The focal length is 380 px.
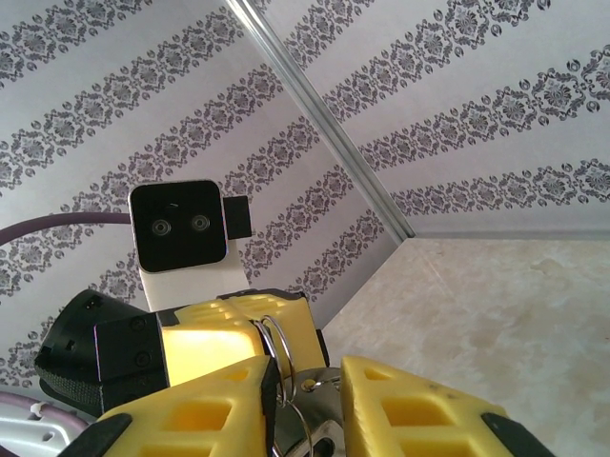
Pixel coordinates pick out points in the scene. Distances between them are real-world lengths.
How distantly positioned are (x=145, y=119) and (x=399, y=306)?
59.1 centimetres

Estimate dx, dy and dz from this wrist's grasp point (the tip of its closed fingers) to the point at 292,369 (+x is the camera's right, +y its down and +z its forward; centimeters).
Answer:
(-0.4, 0.2, 0.9)

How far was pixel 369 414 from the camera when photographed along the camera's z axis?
6.4cm

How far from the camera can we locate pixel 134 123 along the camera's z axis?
27.52 inches

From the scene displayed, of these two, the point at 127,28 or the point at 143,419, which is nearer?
the point at 143,419

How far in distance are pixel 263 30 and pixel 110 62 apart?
30.7 centimetres

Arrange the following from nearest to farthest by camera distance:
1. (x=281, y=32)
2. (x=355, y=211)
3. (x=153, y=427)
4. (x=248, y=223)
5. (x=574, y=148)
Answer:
(x=153, y=427) < (x=248, y=223) < (x=574, y=148) < (x=281, y=32) < (x=355, y=211)

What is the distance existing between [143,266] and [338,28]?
614mm

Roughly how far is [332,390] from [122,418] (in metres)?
0.067

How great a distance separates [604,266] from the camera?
0.469 metres

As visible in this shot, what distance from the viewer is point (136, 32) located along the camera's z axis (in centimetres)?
69.9

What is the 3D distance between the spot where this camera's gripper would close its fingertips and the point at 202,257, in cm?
10.7

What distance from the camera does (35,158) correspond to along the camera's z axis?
636 mm

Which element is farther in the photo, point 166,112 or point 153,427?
point 166,112

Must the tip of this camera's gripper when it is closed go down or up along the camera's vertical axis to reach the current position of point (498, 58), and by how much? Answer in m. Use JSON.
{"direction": "up", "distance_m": 0.262}

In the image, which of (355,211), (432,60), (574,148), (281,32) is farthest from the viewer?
(355,211)

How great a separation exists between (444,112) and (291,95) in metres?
0.353

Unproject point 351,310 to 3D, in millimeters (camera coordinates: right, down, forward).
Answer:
(96, 163, 780)

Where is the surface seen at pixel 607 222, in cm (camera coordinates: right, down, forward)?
(42.7, -1.4, 52.3)

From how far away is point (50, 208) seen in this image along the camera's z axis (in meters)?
0.646

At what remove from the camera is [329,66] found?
732 mm

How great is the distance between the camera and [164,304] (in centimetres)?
17.7

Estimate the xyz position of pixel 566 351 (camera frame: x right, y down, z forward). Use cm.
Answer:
(29.0, 13.3, 41.1)

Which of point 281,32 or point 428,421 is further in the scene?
point 281,32

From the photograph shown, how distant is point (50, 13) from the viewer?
2.110 feet

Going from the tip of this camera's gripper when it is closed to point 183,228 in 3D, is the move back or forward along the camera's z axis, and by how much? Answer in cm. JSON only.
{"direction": "forward", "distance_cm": 8.8}

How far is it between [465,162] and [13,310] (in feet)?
2.659
